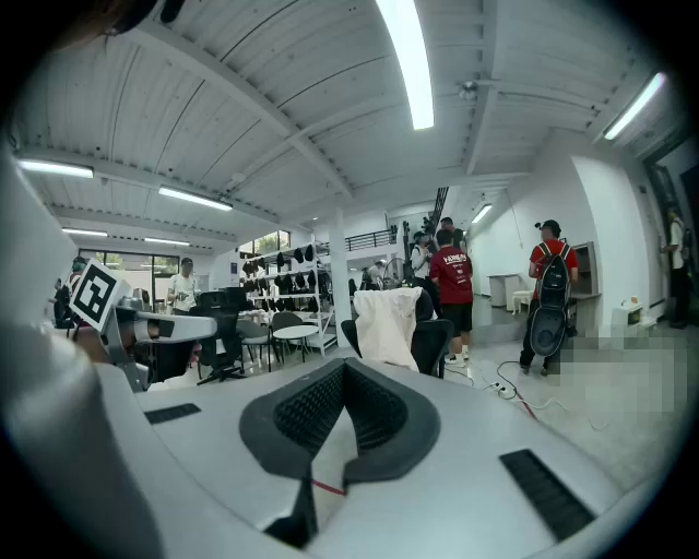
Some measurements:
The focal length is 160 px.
Q: Of the surface at (224, 313) and the surface at (198, 221), which sits deeper in the scene?
Options: the surface at (198, 221) | the surface at (224, 313)
A: the surface at (198, 221)
Q: Find the depth of the surface at (439, 155).
Options: 6 feet | 22 feet | 12 feet
A: 6 feet
Q: I want to know how far the surface at (244, 141) is from the camera.
Options: 7 feet | 5 feet
A: 5 feet
Q: Compare the surface at (318, 131) with the surface at (210, 227): which one is closer to the camera?
Options: the surface at (210, 227) | the surface at (318, 131)
A: the surface at (318, 131)
Q: Report the depth value at the surface at (308, 286).
Options: 9 feet | 15 feet
A: 9 feet
Q: How far is the surface at (224, 313) to the surface at (439, 155)?
Options: 19 feet | 11 feet
A: 11 feet
